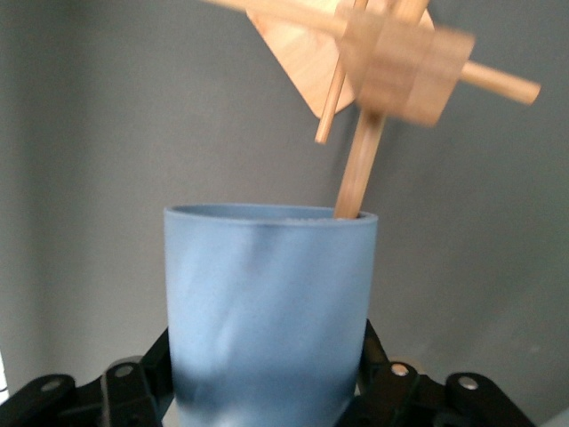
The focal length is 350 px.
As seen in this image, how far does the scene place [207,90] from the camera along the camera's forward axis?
439 millimetres

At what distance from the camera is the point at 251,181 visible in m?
0.503

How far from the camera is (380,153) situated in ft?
1.526

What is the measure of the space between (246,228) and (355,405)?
0.179ft

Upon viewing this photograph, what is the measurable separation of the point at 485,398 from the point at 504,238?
504 mm

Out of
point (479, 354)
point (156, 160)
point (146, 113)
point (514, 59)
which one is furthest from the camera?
point (479, 354)

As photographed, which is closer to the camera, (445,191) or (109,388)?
(109,388)

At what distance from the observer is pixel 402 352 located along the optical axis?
0.672 meters

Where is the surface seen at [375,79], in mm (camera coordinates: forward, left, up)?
(104, -27, 41)

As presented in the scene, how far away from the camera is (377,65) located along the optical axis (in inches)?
4.01

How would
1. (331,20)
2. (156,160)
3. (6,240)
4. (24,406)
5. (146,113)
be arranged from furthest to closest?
(6,240) > (156,160) > (146,113) > (331,20) > (24,406)

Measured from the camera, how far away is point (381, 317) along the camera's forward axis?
62.6cm

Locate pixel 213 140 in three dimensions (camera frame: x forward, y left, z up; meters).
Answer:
(0.474, 0.101, 0.103)

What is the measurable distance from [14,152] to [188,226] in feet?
1.841

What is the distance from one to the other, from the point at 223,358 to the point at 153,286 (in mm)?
576

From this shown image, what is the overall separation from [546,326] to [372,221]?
0.684 m

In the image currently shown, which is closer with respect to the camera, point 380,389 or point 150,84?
point 380,389

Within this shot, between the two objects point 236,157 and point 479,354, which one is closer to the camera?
point 236,157

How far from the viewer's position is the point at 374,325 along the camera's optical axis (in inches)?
25.16

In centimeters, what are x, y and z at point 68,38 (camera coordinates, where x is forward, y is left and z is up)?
(42.0, 26.9, 21.7)

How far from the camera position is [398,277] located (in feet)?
1.888

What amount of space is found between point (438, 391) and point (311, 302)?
4.8 centimetres

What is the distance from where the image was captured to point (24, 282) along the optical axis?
0.655m
